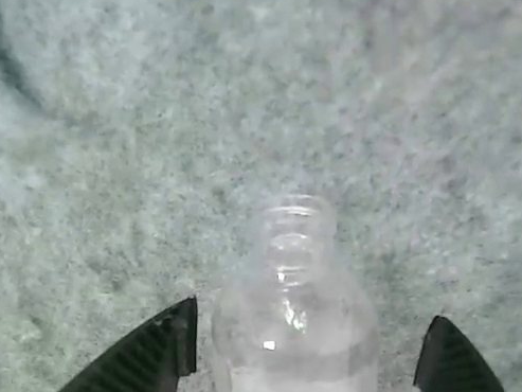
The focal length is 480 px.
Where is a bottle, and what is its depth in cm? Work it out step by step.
Pixel: (294, 323)
Opposite edges: (213, 344), (376, 344)
Size in pixels = 376 − 213 = 163 px
True size ≈ 5.3 cm
Depth = focal length × true size ÷ size in pixels = 480 × 5.3 ÷ 163 = 15.6 cm
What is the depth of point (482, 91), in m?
0.120
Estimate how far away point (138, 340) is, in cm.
11.4
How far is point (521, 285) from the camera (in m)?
0.145
